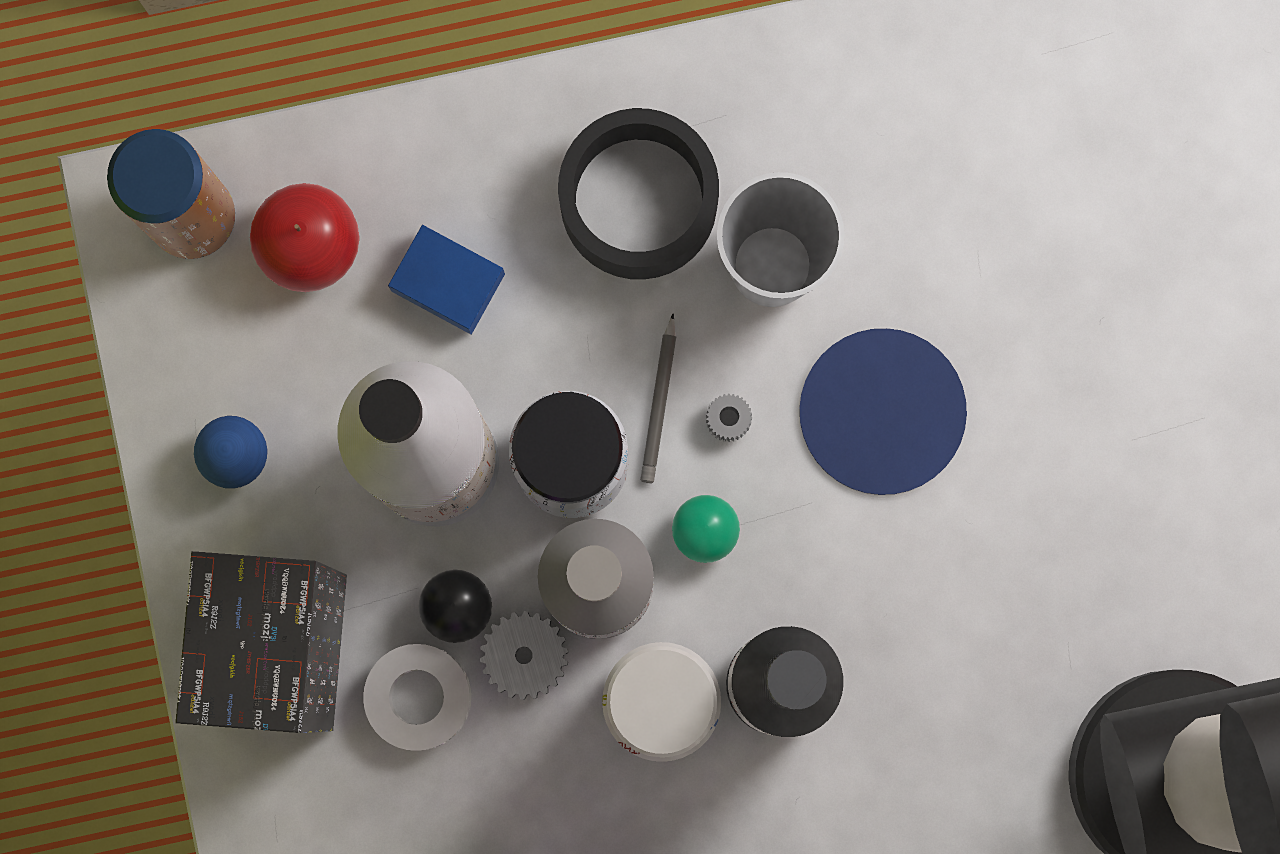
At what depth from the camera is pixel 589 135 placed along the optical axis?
1669 millimetres

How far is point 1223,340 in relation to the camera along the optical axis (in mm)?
1704

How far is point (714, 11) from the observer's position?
240.3cm

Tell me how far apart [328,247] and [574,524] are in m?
0.222

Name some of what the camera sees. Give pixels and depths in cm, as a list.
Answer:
- block (446,279): 168.4 cm
- can (171,193): 157.9 cm

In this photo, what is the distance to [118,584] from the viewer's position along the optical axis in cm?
235.7

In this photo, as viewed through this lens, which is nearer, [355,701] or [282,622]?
[282,622]

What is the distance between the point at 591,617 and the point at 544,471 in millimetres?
86

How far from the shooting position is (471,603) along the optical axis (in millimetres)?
1650

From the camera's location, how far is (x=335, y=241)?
1659 mm

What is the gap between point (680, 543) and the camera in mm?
1664

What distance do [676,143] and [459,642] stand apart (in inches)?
12.63

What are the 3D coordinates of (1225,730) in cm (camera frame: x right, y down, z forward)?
(25.3, 13.1, 123.6)

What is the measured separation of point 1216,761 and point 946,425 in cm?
37.3

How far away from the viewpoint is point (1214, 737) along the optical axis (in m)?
1.409

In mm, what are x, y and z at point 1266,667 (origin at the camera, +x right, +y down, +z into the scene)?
(369, 142, 1685)

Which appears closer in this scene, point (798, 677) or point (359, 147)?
point (798, 677)

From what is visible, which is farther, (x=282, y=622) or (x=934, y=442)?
(x=934, y=442)
